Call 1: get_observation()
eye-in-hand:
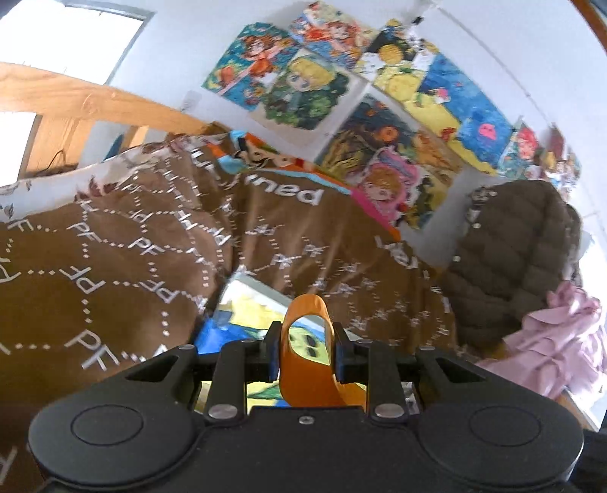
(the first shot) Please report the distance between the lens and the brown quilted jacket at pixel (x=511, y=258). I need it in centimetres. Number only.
74.2
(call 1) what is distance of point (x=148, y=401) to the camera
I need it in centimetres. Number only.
5.8
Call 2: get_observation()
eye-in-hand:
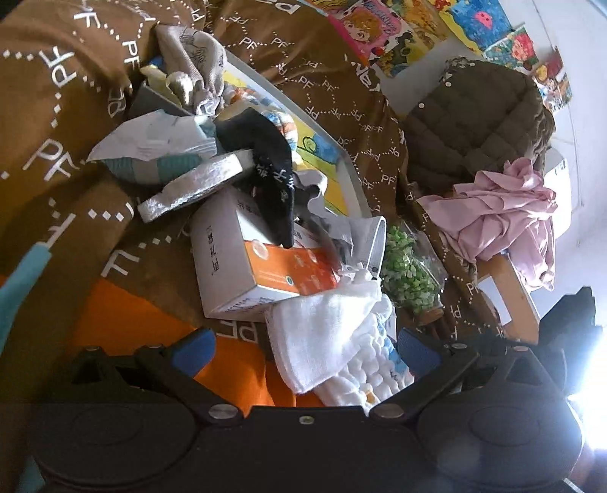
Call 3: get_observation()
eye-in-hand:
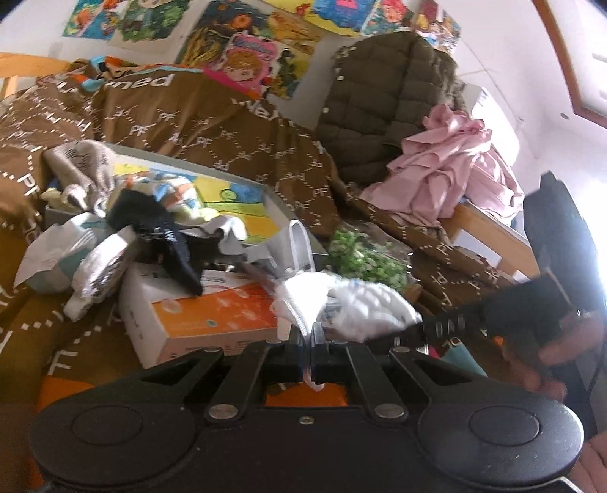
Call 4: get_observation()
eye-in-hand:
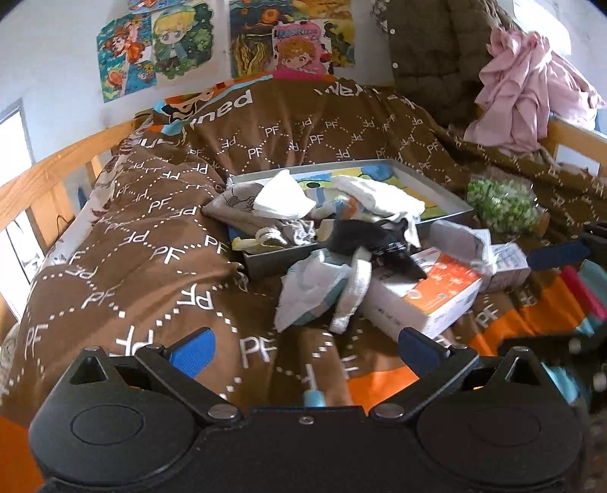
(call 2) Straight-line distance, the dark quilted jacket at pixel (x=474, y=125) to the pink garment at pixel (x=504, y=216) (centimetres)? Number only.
36.1
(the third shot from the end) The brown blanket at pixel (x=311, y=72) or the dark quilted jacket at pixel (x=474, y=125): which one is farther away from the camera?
dark quilted jacket
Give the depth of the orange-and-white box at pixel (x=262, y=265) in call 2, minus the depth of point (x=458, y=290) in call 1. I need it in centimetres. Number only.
-66.9
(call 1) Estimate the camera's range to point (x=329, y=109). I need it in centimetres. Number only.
97.4
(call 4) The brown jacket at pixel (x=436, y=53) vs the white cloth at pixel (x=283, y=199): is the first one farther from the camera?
Yep
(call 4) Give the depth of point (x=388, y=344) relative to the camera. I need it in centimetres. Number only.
23.4
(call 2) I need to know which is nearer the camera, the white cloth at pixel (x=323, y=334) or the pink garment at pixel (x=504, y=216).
white cloth
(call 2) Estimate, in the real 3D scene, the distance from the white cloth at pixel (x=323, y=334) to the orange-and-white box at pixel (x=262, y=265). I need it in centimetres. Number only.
6.5
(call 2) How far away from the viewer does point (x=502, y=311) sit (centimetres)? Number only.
56.9
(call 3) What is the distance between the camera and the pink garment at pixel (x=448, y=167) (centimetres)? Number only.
62.7
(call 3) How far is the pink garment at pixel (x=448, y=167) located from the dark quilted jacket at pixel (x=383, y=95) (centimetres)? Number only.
37.4
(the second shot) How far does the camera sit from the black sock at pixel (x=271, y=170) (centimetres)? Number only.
16.0
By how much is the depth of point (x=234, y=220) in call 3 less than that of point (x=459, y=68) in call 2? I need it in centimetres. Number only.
46.4
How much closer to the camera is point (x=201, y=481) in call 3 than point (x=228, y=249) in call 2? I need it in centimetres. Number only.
12.4
